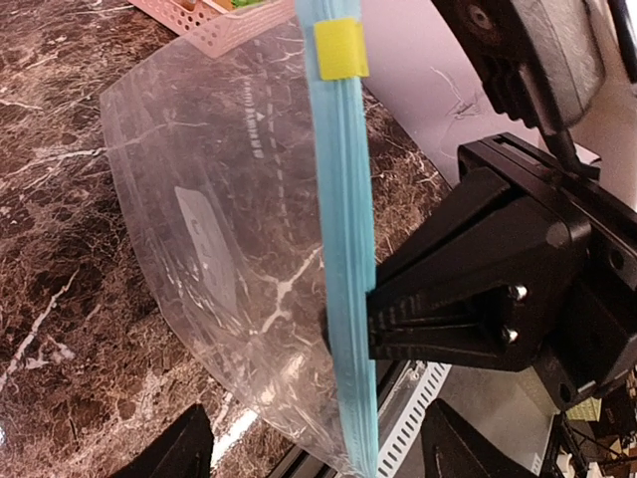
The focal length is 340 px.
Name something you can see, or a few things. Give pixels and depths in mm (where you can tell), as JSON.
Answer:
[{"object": "zipper", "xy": [343, 249], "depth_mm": 92}, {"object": "zip-top bag", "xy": [219, 229]}]

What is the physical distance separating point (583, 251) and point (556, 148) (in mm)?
31

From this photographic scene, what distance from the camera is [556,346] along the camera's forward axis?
0.093 metres

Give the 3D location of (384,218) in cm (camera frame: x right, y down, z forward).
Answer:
(10.3, -3.0, 46.4)

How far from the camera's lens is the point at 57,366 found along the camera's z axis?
0.202m

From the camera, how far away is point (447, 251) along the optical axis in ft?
0.312

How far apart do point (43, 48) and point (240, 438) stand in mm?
485

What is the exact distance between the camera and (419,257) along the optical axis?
101 millimetres

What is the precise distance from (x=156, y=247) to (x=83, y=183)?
0.317 ft

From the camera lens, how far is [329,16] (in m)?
0.071

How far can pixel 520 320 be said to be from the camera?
0.302 feet

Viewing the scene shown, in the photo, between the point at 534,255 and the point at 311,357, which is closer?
the point at 534,255

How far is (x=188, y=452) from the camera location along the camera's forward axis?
0.065m

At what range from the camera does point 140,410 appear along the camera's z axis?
0.225m

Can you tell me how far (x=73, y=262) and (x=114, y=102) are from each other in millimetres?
183

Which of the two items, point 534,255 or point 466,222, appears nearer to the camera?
point 534,255

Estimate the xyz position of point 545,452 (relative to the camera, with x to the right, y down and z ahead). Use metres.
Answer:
(0.475, 0.427, 0.479)

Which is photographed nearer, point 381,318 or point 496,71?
point 496,71
